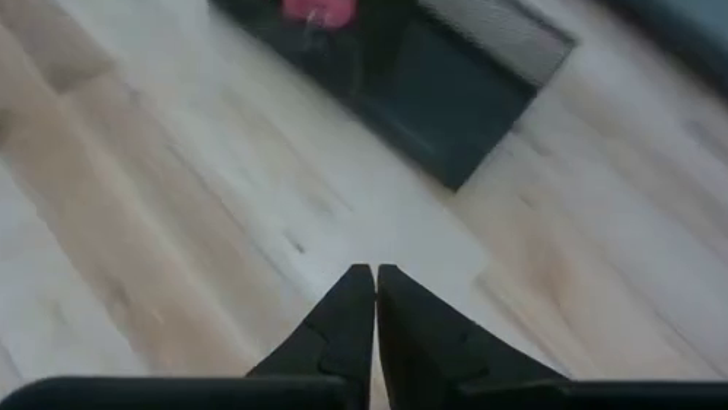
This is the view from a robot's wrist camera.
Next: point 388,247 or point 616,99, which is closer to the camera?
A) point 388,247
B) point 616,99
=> A)
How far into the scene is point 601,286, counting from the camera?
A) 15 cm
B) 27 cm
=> B)
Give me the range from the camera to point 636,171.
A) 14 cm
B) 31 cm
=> B)
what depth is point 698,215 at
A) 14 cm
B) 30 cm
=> B)
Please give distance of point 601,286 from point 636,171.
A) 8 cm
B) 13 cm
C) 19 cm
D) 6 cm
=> A)
